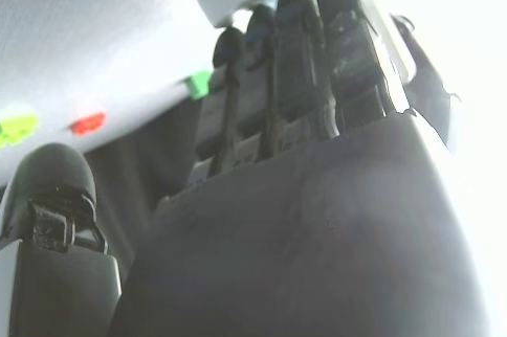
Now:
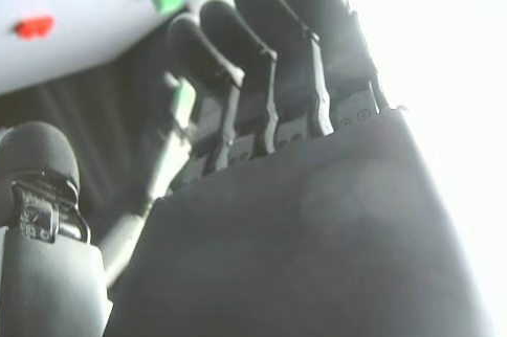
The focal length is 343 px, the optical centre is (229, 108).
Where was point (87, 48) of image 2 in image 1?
[119, 126]
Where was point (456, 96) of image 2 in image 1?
[473, 159]
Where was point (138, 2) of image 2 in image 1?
[174, 88]
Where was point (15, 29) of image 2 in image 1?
[71, 128]
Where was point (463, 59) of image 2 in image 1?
[476, 124]
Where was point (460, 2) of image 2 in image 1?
[467, 74]
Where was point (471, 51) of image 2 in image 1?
[483, 117]
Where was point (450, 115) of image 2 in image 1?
[470, 176]
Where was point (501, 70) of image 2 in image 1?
out of view
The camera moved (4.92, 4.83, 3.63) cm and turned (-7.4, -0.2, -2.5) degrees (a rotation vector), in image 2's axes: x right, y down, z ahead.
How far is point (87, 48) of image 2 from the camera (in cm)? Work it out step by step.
Same point in image 1: (119, 126)
Lens distortion: small
Corrected for the turn = (119, 126) rotated by (7.4, 0.2, 2.5) degrees = (120, 77)
Shift in x = 120 - 87 = 33 px
Pixels from centre = 120 - 229 = -109 px
Depth = (focal length · move right - pixels from centre · move ahead) / shift = (343 · 4.92 - (-109) · 3.63) / 33 = (1687.56 - (-395.67)) / 33 = 2083.23 / 33 = 63.1 cm
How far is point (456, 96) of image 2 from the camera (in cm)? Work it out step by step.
Same point in image 1: (473, 159)
Lens distortion: small
Corrected for the turn = (473, 159) rotated by (7.4, 0.2, 2.5) degrees = (470, 125)
Shift in y = 125 - 96 = 29 px
Pixels from centre = 125 - 108 = 17 px
Depth = (focal length · move down - pixels from centre · move ahead) / shift = (343 · 4.83 - 17 · 3.63) / 29 = (1656.69 - 61.71) / 29 = 1594.98 / 29 = 55.0 cm
